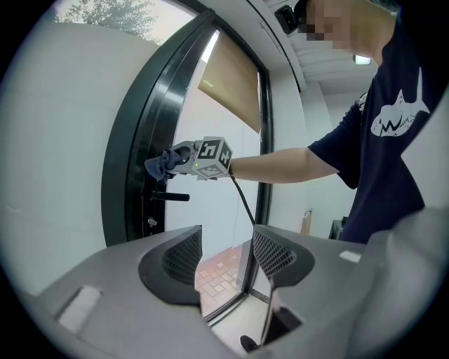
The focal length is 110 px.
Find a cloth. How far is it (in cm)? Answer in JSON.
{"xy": [160, 163], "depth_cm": 25.3}
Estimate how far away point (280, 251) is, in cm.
5.7
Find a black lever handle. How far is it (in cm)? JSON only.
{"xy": [173, 196], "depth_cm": 29.6}
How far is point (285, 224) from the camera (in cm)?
78.1
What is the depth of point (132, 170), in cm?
22.9
